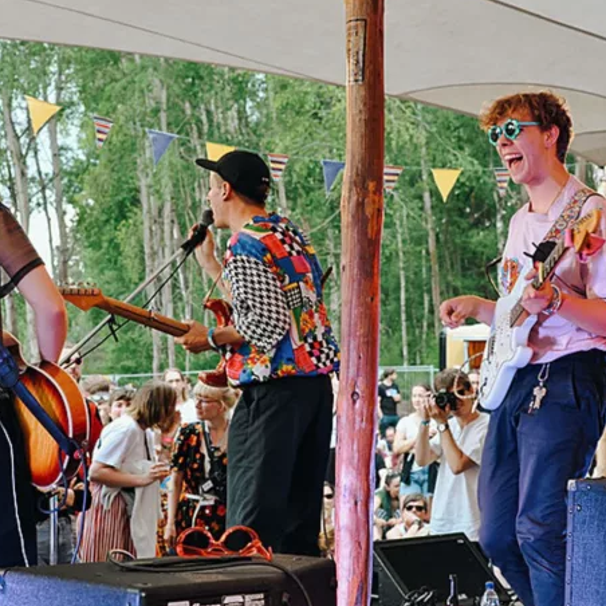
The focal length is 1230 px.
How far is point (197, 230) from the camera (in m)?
5.008
